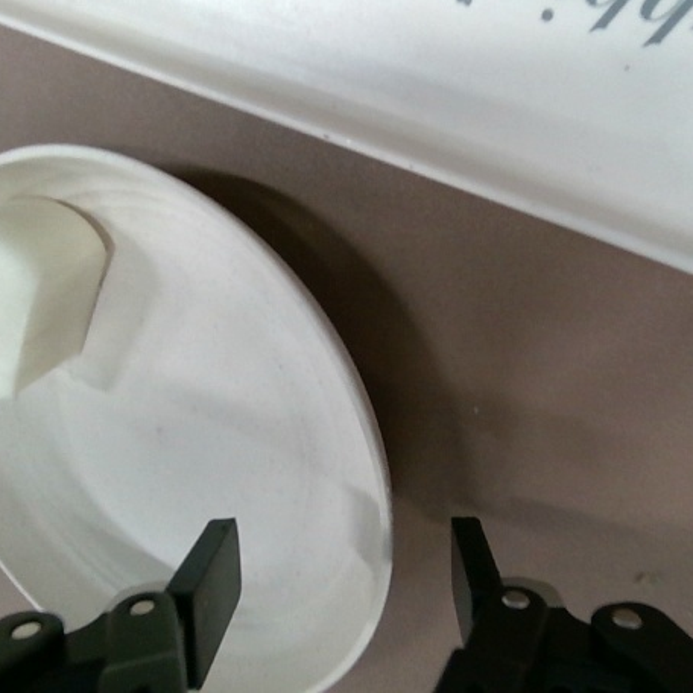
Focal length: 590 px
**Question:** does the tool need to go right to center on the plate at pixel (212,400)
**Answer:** Nope.

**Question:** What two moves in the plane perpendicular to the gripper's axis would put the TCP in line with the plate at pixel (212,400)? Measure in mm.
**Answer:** You'd move 45 millimetres to the left and 33 millimetres up.

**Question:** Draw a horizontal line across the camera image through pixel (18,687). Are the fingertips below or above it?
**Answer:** The fingertips appear above pixel (18,687) in the camera image.

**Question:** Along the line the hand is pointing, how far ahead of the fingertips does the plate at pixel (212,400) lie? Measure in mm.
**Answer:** 35 millimetres along the approach axis.

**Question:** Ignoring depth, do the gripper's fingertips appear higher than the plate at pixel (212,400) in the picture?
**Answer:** Nope.

